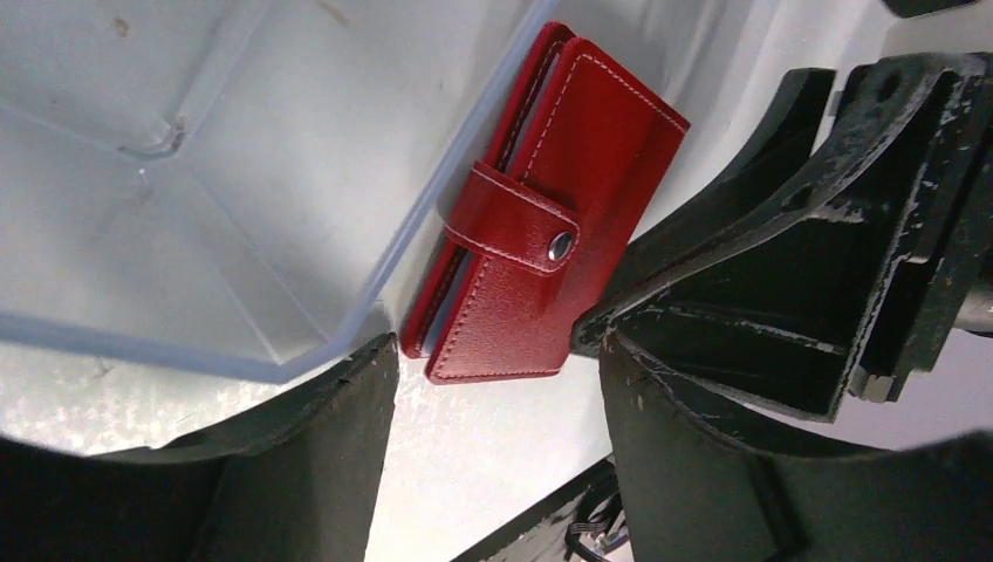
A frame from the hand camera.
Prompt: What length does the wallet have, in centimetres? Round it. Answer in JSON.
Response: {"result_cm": 11}

